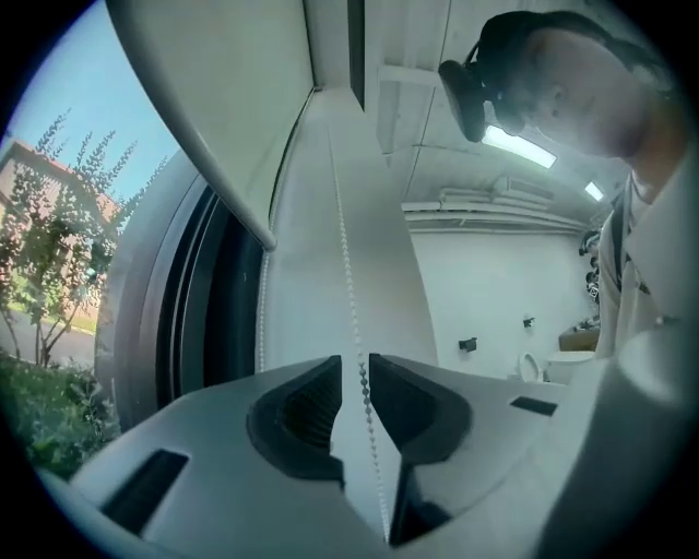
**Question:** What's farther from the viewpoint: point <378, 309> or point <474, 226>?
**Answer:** point <474, 226>

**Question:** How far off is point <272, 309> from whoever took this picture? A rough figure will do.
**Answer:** approximately 206 mm

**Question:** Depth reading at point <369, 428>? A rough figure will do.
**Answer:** approximately 147 mm

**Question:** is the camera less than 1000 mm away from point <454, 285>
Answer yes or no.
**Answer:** no

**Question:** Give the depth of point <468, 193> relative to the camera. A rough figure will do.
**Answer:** approximately 1628 mm

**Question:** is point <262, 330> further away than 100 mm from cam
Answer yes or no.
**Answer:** yes

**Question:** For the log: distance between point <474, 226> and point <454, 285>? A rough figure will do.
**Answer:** approximately 965 mm

